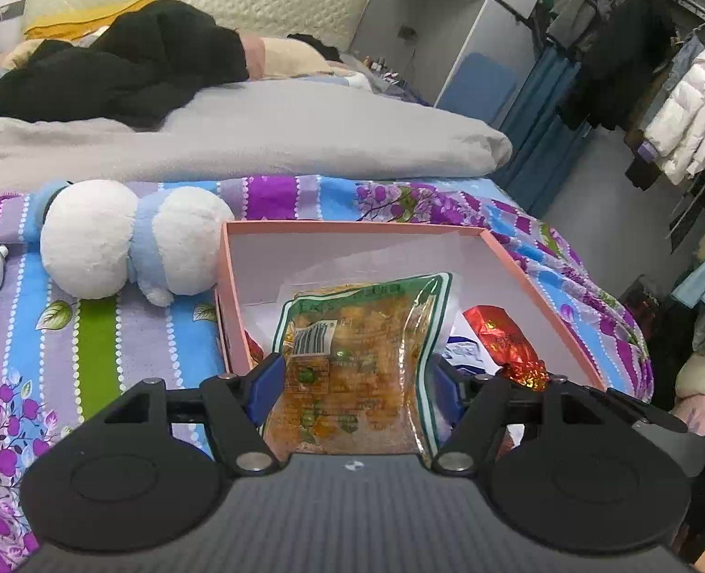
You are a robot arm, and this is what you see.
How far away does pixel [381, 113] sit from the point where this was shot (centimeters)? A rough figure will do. 77
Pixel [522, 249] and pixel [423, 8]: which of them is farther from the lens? pixel [423, 8]
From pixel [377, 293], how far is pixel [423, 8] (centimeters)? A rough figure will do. 226
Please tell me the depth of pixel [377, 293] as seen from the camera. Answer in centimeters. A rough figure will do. 15
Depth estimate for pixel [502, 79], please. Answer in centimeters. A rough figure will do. 137
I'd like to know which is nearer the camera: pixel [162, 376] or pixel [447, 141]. pixel [162, 376]
